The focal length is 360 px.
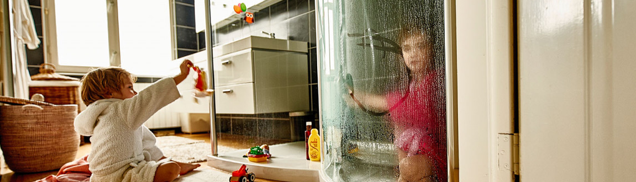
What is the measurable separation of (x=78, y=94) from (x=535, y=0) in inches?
127

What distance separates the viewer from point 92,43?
3.66 meters

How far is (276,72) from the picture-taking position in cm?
192

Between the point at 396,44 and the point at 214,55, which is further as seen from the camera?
the point at 214,55

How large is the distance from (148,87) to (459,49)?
1.16 meters

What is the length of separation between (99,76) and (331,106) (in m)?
0.97

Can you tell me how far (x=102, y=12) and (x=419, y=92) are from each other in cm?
382

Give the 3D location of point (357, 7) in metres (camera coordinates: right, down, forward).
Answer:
(0.11, -0.23, 0.98)

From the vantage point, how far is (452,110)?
707 millimetres

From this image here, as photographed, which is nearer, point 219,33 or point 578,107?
point 578,107

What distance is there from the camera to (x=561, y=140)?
0.55 meters

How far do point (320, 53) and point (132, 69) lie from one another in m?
3.27

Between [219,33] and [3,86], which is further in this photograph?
[3,86]

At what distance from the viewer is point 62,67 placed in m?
3.50

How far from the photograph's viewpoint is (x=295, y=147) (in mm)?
1911

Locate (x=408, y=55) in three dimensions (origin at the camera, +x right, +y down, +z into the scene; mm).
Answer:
(218, -86, 848)

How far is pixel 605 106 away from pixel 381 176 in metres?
0.54

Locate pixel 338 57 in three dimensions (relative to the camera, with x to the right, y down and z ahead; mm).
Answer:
(64, -99, 1054)

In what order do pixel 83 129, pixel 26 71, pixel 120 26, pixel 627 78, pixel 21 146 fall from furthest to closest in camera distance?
pixel 120 26 > pixel 26 71 > pixel 21 146 > pixel 83 129 > pixel 627 78

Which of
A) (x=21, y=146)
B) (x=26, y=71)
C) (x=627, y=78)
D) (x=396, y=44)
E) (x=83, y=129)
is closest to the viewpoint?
(x=627, y=78)

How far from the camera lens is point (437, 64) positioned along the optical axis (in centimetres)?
78

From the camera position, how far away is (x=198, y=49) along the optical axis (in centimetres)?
409

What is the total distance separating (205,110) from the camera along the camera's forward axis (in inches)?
94.1
